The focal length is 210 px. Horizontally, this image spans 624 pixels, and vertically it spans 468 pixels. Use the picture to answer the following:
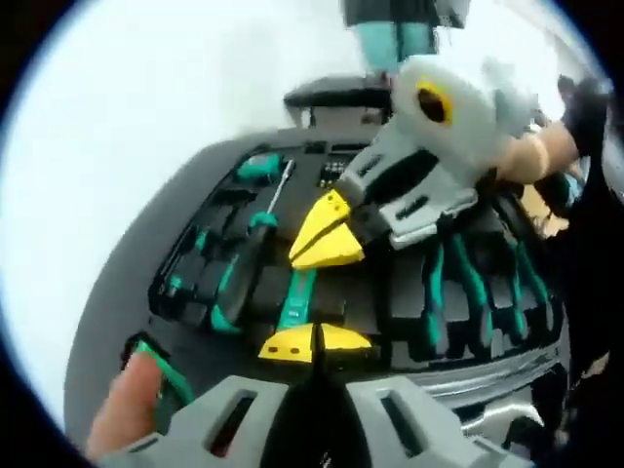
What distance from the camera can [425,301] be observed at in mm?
116

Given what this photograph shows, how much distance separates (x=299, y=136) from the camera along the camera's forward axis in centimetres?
35.4

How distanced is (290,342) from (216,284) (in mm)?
88

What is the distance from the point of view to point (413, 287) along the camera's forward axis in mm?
124

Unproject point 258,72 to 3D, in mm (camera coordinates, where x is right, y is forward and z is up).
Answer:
(-244, 660, 688)

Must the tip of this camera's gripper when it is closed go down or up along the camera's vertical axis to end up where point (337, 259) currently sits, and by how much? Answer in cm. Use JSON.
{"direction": "up", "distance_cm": 3.3}

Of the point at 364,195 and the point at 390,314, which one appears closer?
the point at 390,314

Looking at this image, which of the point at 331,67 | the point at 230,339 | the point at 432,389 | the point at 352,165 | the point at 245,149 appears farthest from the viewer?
the point at 331,67

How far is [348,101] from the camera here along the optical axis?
2.915 feet

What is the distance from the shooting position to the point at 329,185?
211 mm

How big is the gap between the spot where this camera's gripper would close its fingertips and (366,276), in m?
0.044

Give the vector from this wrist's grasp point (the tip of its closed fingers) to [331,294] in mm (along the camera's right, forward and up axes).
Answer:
(13, 6, 11)

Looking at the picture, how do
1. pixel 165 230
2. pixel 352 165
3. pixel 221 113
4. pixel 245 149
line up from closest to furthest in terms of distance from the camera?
pixel 352 165 < pixel 165 230 < pixel 245 149 < pixel 221 113

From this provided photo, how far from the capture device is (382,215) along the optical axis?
4.97 inches

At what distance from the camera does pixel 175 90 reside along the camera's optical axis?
324 millimetres

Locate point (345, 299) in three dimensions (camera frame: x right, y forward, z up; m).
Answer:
(0.019, 0.127, -0.042)

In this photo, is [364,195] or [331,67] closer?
[364,195]

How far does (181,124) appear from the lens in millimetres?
384

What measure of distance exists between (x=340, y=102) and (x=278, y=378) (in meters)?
1.128

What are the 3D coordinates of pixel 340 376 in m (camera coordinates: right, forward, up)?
(0.009, 0.061, -0.051)

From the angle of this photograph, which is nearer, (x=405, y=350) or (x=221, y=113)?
(x=405, y=350)

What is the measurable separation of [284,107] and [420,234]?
1100 millimetres

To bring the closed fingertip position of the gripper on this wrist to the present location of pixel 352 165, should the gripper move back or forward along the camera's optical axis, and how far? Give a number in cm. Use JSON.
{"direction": "forward", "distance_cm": 2.2}

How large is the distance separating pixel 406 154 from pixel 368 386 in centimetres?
13.6

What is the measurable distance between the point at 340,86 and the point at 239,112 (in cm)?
65.2

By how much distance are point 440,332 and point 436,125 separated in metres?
0.125

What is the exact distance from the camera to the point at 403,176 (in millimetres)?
134
